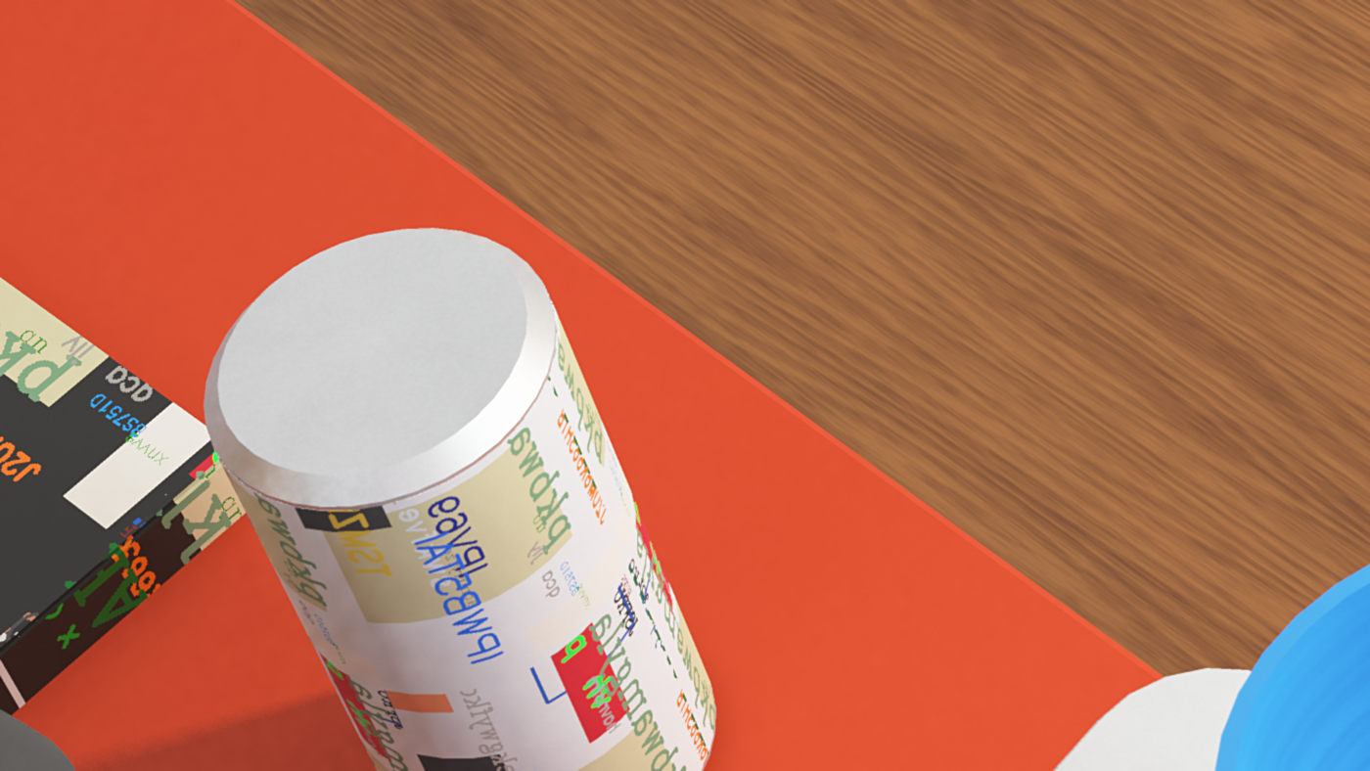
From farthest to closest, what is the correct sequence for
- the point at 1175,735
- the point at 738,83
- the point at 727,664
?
the point at 738,83 → the point at 727,664 → the point at 1175,735

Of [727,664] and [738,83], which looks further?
[738,83]

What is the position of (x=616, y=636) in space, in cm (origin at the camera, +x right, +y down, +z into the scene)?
(-1.3, 4.6, 91.6)

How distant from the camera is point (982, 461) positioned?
5.972ft

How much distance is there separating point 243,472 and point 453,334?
45 mm

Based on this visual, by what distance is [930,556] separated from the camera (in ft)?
3.223

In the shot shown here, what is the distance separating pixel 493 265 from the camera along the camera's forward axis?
892 mm

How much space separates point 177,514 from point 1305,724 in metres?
0.355

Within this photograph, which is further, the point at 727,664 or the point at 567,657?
the point at 727,664

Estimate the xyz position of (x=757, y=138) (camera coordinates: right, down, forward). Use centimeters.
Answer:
(2.9, -9.8, 196.3)

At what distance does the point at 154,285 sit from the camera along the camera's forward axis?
1.092 metres

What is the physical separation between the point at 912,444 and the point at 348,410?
96.8cm

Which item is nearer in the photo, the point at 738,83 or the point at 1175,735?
the point at 1175,735

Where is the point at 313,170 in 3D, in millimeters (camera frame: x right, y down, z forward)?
(-83, -48, 1103)

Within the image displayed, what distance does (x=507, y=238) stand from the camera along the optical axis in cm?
107.3

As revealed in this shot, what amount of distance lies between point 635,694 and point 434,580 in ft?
0.201

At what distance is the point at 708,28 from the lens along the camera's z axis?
6.602 feet

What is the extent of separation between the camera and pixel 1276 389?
5.926 feet

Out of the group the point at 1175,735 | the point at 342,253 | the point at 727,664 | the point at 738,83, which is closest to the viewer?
the point at 1175,735

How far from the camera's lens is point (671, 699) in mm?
939

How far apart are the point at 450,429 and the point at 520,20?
1.188m

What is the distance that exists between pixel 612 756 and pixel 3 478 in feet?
0.583

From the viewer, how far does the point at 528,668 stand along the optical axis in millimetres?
905
